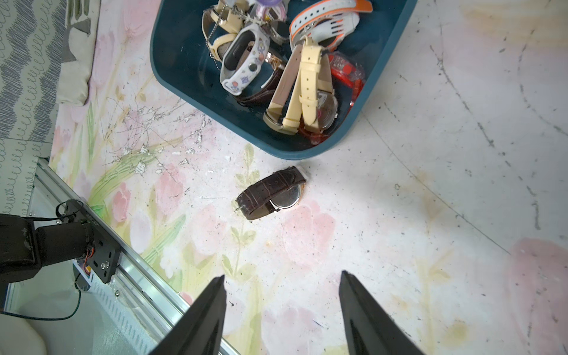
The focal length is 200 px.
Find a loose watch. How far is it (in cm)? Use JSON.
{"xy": [269, 191], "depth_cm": 17.1}
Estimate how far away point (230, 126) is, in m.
0.174
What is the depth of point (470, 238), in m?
0.156
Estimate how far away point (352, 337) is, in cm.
8.2
